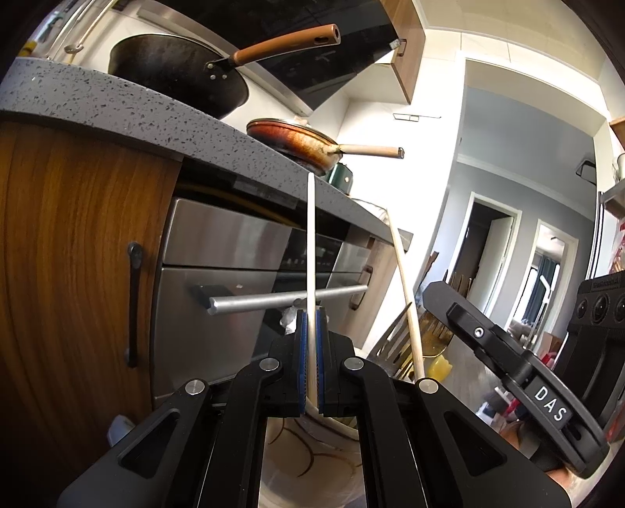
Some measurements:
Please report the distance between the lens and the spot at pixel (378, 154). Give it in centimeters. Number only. 55.7
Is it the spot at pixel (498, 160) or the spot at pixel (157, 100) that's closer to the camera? spot at pixel (157, 100)
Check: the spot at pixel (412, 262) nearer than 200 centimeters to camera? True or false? True
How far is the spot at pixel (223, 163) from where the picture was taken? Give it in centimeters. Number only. 21.5
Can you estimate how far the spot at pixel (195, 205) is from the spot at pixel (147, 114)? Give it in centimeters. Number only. 11.8
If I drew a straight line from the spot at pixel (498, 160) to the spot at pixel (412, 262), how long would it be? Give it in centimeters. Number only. 320.2
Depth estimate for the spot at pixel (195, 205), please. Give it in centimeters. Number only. 23.5
